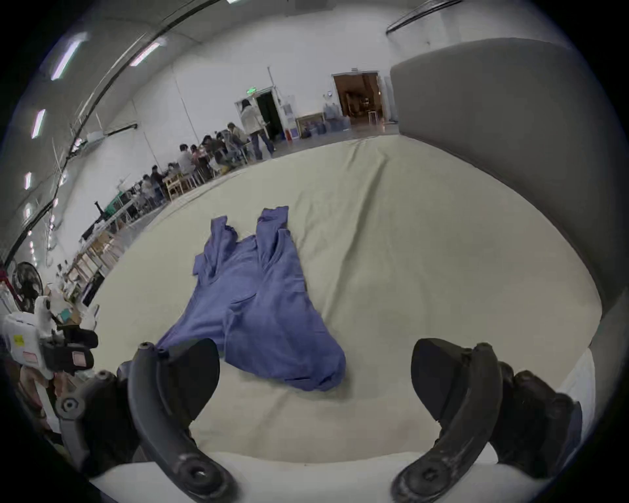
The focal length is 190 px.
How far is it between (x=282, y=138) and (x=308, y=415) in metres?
7.752

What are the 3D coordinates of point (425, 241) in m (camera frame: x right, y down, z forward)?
(0.206, -0.019, 0.306)

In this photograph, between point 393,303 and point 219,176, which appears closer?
point 393,303

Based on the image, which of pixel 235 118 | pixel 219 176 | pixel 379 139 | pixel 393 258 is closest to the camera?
pixel 393 258

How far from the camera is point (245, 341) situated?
0.211 meters

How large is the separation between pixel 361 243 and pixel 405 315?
0.165 m

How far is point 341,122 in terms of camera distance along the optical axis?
4.958 metres

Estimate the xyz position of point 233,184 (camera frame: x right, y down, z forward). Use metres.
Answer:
(-0.472, -0.390, 0.972)

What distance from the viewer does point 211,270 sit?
370 millimetres

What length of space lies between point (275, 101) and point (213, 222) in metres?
6.848

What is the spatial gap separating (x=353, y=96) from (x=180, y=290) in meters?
8.071

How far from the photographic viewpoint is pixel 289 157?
110.2 cm

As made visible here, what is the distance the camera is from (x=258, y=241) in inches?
15.53

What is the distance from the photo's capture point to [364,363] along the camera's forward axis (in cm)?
19.2

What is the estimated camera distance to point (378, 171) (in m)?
0.590

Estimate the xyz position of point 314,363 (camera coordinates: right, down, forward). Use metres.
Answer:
(0.000, 0.120, 0.177)

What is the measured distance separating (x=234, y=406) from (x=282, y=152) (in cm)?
502.2

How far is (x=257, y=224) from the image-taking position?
473mm

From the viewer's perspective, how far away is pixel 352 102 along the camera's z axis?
559.4 cm

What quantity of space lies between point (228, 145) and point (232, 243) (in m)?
4.743

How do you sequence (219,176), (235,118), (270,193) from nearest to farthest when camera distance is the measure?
1. (270,193)
2. (219,176)
3. (235,118)
